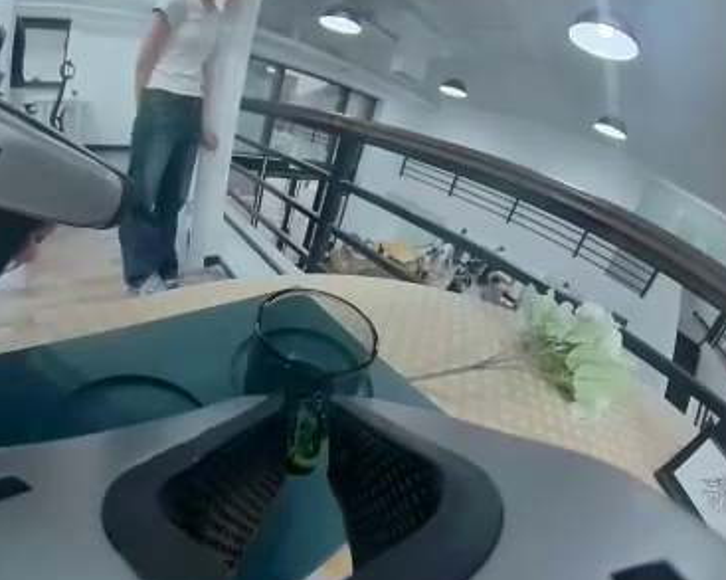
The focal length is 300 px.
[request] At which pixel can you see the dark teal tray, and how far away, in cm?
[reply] (x=54, y=367), 9.7 cm
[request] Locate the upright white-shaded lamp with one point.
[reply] I'd need a view that shows the upright white-shaded lamp, and this one doesn't.
